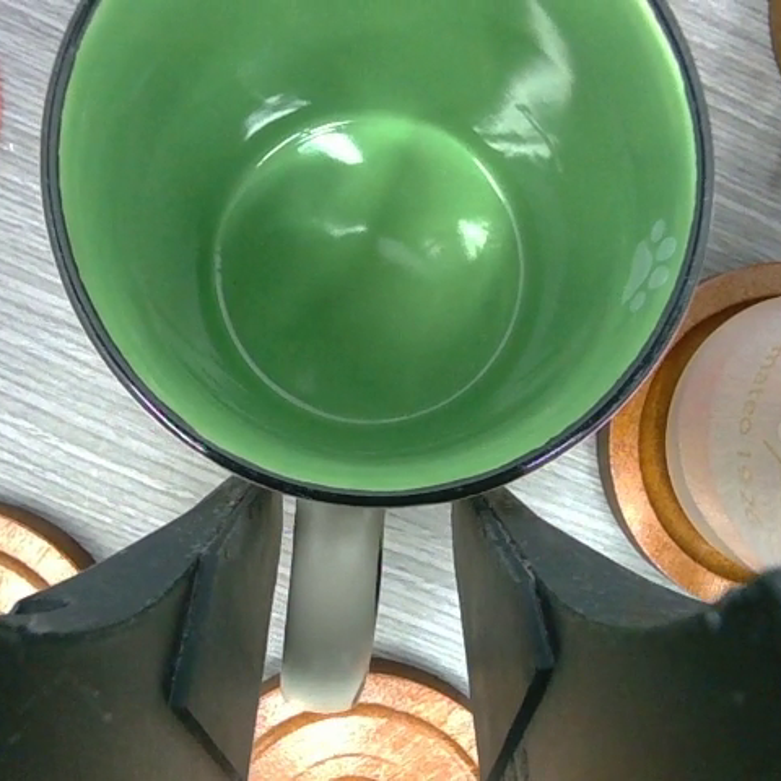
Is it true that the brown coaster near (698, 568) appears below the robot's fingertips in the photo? yes
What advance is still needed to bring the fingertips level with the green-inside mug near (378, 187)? ~2.9 inches
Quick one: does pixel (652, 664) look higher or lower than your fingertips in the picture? lower
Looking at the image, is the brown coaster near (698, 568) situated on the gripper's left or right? right
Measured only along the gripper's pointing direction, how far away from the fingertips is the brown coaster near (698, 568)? ~0.6 inches
